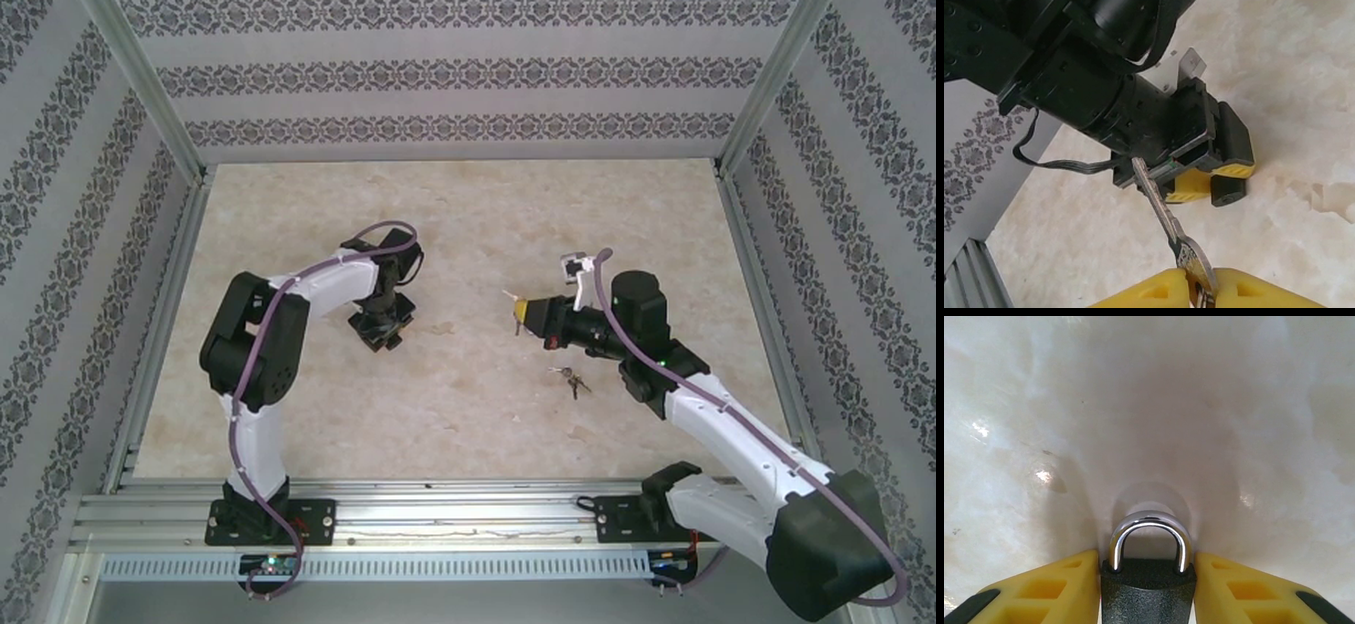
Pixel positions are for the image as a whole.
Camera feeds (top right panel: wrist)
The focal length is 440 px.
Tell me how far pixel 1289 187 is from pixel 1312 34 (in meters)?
0.163

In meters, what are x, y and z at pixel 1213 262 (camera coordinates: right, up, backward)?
(0.053, -0.089, -0.362)

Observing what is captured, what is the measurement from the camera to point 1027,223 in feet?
2.121

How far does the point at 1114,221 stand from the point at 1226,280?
414 mm

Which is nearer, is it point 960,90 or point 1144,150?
point 1144,150

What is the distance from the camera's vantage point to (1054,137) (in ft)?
2.411

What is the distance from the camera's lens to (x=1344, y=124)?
1.079ft

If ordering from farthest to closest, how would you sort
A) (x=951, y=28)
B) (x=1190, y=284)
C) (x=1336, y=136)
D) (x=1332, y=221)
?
(x=1336, y=136) > (x=1332, y=221) > (x=951, y=28) > (x=1190, y=284)

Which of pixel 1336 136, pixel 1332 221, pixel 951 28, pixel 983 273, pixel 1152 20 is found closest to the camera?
pixel 951 28

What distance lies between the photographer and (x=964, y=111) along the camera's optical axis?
2.389 feet

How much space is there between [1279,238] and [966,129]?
0.581 meters

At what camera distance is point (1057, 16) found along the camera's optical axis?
24.8 cm

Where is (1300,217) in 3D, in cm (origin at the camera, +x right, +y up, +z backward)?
(11.3, -4.8, -32.0)

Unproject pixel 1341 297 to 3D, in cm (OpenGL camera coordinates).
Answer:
(12.3, -9.1, -27.0)

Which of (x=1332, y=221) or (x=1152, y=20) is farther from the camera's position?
(x=1332, y=221)

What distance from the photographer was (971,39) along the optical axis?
22.8cm

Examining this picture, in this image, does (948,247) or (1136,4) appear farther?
(948,247)

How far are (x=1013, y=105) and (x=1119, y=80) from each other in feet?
0.221

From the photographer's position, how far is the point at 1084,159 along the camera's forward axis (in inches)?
24.35

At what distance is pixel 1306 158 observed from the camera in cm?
34.1

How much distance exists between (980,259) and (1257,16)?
54.8 centimetres

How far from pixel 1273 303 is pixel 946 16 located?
21.0 cm

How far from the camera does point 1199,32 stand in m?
0.556
